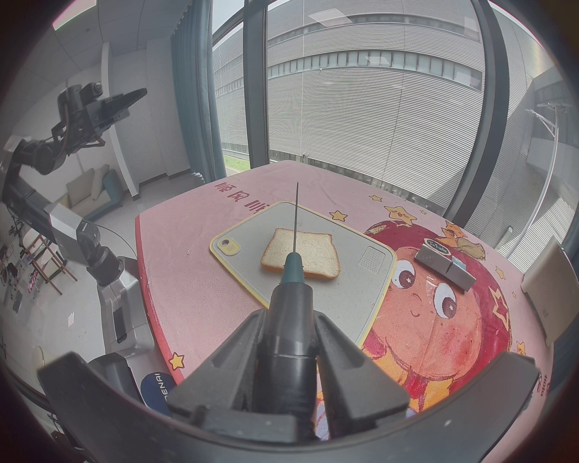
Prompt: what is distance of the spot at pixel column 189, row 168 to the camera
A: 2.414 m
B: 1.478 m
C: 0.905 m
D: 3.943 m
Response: A

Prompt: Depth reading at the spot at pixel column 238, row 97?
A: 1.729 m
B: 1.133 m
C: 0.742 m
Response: B

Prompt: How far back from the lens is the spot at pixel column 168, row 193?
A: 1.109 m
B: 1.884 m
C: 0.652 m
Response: B

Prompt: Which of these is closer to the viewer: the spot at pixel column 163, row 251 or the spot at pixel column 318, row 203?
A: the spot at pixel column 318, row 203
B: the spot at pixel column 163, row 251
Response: B

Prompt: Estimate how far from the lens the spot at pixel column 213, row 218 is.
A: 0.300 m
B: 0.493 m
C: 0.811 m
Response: A

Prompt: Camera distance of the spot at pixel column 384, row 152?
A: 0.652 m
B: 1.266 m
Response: A

